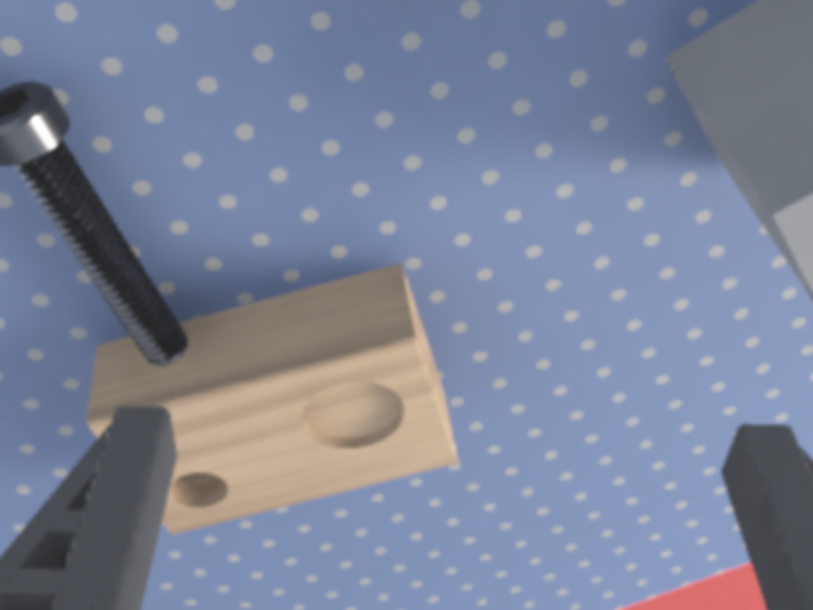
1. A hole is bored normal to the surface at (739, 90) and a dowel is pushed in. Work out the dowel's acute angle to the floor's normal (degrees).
90
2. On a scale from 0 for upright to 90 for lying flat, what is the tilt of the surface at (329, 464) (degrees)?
90
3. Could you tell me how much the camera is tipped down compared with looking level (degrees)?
46
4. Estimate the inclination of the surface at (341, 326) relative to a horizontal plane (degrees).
90
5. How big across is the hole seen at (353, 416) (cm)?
2
